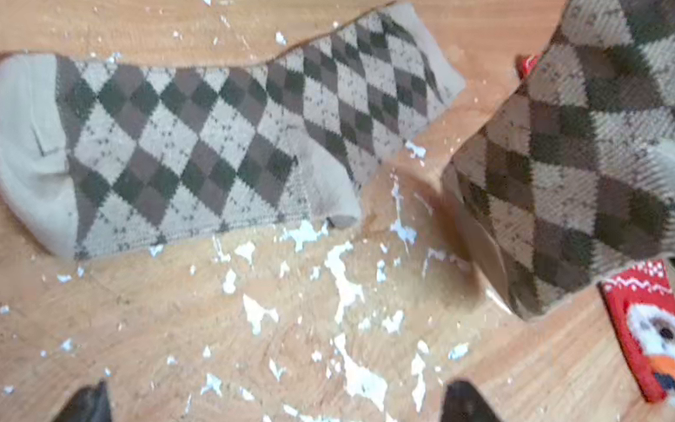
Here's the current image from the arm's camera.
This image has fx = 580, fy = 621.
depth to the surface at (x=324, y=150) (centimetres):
28.5
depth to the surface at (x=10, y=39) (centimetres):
21.7
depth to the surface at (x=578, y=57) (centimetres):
22.0
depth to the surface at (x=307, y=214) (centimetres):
27.0
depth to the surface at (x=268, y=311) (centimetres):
25.1
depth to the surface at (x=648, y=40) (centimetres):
19.9
